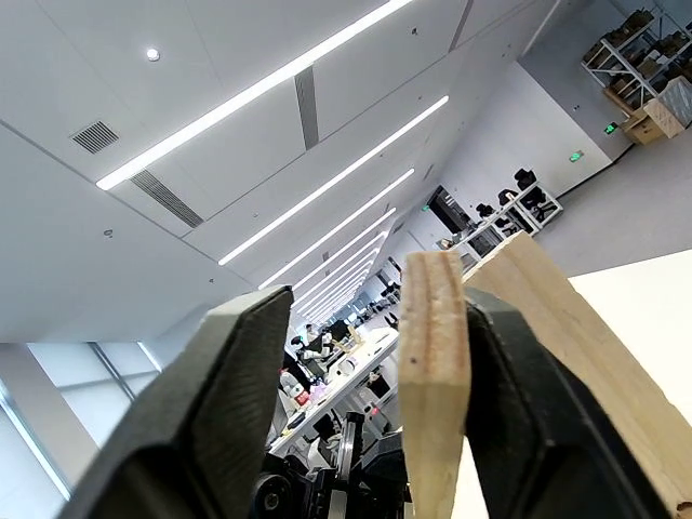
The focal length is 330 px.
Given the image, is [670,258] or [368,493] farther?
[670,258]

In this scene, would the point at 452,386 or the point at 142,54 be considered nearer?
the point at 452,386

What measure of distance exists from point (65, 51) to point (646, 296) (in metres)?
2.103

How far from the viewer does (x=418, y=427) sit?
0.234ft

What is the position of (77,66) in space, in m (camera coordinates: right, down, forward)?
(-1.243, -0.918, 1.425)

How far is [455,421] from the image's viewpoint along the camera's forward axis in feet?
0.226

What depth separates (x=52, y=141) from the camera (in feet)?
5.290

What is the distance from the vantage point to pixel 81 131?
5.462 feet

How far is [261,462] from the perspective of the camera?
7.8 cm

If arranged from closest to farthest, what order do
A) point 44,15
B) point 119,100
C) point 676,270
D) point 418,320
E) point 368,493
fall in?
point 418,320
point 368,493
point 676,270
point 44,15
point 119,100

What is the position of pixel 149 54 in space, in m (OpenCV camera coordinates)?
(-1.011, -1.062, 1.576)

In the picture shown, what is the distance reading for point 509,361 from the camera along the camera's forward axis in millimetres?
60

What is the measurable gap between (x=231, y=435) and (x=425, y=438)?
0.041m

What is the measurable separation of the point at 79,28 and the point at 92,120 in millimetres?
452

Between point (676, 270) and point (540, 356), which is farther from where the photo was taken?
point (676, 270)

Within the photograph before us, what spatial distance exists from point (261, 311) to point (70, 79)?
2.071 m

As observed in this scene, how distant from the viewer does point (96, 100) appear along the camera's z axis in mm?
1587

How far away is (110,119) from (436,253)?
7.329 ft

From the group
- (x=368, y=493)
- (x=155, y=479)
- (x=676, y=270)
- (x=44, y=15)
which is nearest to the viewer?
(x=155, y=479)

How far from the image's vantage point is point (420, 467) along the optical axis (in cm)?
8.1

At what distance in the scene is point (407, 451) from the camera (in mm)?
80

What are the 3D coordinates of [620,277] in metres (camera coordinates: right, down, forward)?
(0.438, 0.004, 0.553)

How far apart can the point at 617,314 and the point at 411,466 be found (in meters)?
0.528
